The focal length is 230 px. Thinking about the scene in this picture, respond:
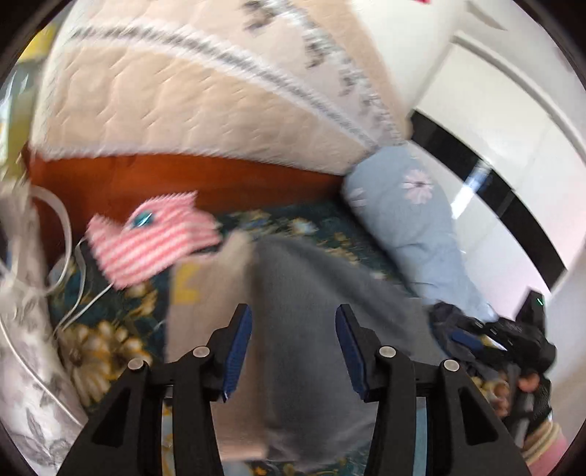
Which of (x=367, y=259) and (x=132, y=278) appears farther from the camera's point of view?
(x=367, y=259)

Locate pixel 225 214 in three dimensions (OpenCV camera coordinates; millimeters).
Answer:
(-150, -83, 489)

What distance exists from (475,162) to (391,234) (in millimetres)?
1419

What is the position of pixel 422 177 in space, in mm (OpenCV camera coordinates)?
(513, -293, 748)

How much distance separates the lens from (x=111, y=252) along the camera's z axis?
231 millimetres

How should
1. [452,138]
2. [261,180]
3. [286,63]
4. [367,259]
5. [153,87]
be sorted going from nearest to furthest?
[153,87] → [286,63] → [261,180] → [367,259] → [452,138]

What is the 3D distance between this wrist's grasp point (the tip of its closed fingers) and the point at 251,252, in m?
0.10

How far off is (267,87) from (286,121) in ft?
0.33

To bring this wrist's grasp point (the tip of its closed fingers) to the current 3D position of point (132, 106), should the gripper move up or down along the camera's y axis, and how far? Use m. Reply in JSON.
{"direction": "up", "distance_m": 0.213}

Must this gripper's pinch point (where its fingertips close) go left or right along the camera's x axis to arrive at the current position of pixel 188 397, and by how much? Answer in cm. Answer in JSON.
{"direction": "left", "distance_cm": 3.1}

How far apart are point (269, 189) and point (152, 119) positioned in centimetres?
37.0

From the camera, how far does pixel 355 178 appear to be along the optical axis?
762 millimetres

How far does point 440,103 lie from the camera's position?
1.26m

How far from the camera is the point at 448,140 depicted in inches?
52.63

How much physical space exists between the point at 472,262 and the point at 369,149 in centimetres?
147.5

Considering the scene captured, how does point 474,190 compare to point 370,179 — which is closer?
point 370,179

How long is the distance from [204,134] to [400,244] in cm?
67.0

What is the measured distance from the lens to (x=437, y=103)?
1277 millimetres

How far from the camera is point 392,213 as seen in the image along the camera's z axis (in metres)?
0.72

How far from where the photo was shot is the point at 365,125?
26.77 inches

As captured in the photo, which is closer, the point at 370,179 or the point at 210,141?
the point at 210,141

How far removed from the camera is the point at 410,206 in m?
0.71

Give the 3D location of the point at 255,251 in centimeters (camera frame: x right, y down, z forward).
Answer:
(-3.4, 0.0, 21.1)

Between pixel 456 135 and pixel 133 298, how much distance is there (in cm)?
212.0

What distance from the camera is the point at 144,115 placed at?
0.20 m

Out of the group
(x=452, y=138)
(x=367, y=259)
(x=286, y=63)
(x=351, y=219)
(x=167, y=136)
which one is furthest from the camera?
(x=452, y=138)

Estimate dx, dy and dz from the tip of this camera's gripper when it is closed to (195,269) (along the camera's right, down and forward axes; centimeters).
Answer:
(-8.8, -1.8, 6.2)
